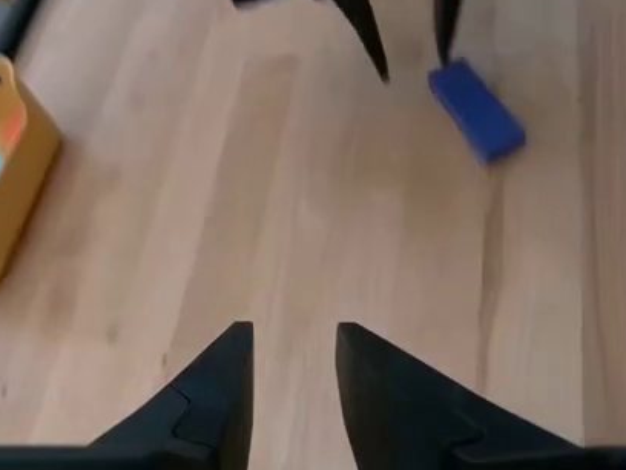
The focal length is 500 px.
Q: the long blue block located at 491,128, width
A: I'd estimate 0.027 m.
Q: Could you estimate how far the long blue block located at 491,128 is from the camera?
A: Roughly 0.300 m from the viewpoint.
